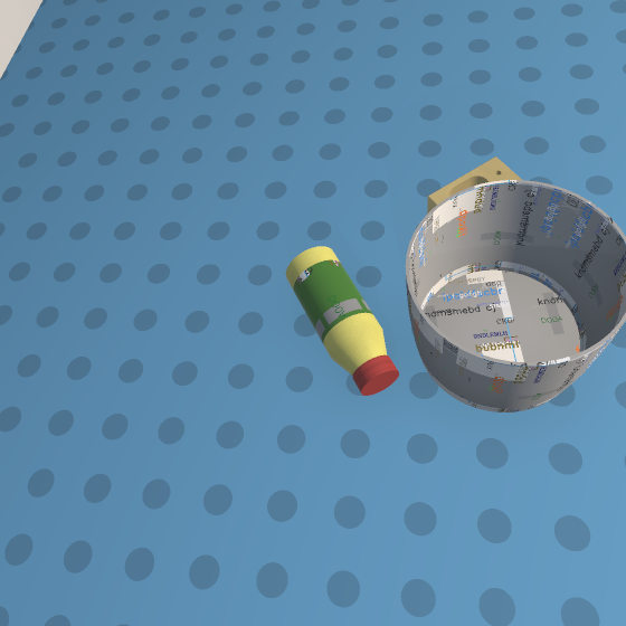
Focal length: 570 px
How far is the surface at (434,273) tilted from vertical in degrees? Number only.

6

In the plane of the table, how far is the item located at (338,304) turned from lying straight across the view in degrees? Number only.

64

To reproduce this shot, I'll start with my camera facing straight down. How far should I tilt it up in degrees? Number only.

30

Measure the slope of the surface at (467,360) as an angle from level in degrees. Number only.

90

